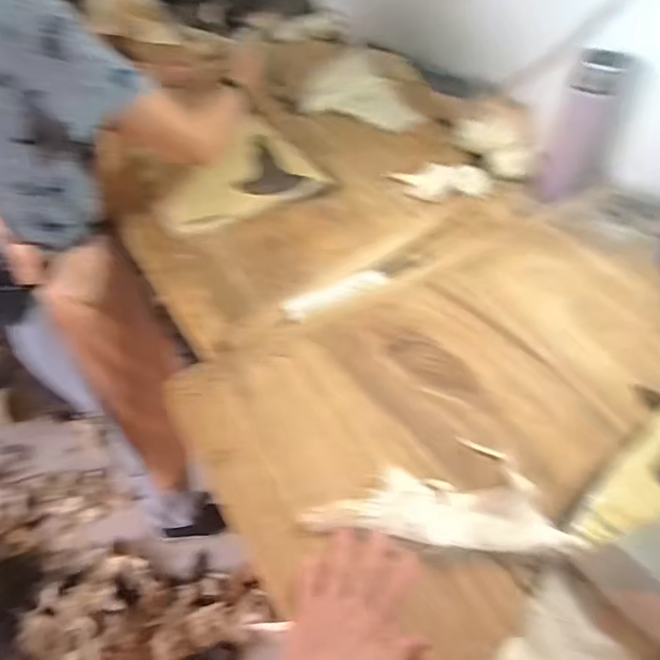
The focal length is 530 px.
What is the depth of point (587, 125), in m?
0.765
